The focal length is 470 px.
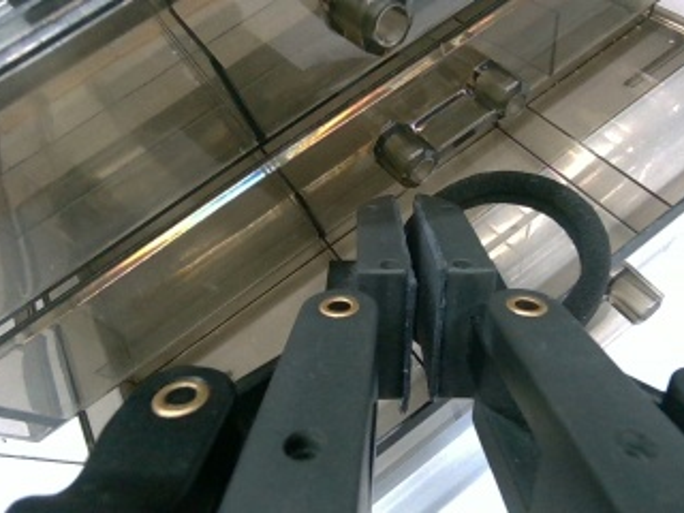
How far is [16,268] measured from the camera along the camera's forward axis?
0.071 m

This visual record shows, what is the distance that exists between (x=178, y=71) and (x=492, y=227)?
0.328ft

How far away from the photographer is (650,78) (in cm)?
15.1

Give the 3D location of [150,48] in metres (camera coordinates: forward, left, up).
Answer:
(0.066, 0.027, 0.029)

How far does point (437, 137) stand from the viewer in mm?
102

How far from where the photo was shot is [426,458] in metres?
0.118

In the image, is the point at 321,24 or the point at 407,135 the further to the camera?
the point at 407,135

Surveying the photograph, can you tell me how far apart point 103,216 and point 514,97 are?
0.085m

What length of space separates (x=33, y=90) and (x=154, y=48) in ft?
0.054

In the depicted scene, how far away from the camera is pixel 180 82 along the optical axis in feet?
0.237

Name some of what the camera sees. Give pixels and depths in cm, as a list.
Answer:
- drawer knobs [405, 154]: 9.9 cm

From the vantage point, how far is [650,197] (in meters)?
0.131

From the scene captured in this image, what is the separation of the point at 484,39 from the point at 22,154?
9.1 centimetres

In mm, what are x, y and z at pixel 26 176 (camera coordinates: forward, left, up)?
(71, 46, 12)

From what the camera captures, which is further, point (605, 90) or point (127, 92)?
point (605, 90)

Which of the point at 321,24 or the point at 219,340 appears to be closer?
the point at 321,24

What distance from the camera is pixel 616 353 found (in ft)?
0.383

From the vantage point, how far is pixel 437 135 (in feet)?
0.336
